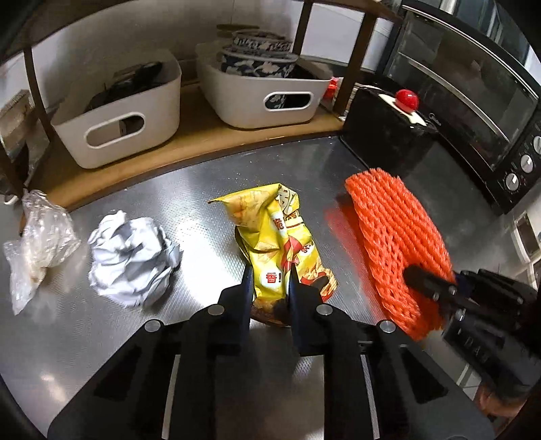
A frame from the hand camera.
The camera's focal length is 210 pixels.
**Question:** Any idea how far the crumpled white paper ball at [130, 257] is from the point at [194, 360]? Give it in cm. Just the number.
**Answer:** 6.3

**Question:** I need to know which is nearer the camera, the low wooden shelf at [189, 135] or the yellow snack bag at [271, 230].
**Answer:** yellow snack bag

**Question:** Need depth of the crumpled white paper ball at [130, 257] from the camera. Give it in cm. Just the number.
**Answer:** 8.3

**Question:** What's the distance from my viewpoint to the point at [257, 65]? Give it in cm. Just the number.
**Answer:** 15.9

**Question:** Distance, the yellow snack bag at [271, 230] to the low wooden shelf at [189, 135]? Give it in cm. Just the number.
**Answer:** 16.0

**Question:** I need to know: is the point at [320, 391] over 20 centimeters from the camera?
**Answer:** no

